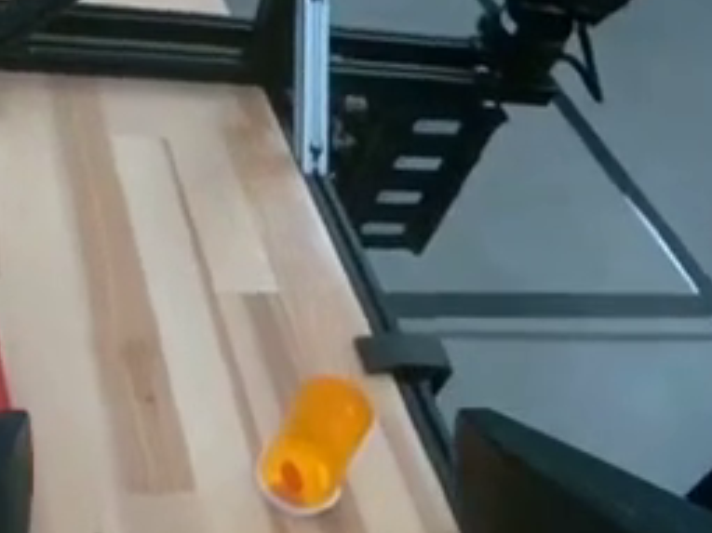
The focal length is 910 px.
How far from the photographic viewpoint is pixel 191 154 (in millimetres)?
661

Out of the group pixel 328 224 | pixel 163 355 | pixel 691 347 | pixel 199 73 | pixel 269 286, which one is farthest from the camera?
pixel 691 347

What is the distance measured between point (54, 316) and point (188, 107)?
0.252 m

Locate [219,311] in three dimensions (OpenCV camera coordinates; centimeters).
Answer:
(-8.6, 2.8, 56.0)

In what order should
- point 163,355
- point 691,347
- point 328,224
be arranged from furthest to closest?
point 691,347 > point 328,224 > point 163,355

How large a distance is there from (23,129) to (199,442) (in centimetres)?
27.8

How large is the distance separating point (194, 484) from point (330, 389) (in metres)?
0.090

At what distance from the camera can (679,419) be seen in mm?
1950

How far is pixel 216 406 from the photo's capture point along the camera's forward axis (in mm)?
508

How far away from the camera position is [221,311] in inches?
22.10

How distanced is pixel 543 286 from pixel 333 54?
1407 mm

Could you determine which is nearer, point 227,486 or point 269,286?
point 227,486

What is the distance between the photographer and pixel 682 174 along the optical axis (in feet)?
8.765

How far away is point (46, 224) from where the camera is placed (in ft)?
1.836

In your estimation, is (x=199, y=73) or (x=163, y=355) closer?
(x=163, y=355)

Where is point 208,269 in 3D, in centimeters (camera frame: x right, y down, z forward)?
(-9.7, 0.2, 58.3)

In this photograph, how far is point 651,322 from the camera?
2.167m

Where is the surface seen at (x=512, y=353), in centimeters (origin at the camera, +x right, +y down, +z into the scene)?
(30.3, 17.6, 191.5)

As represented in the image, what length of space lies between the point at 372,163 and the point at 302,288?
0.274 m

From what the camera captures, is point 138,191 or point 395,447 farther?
point 138,191

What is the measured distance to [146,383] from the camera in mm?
500

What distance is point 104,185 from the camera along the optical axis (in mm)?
606

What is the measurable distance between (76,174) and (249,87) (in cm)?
19.8
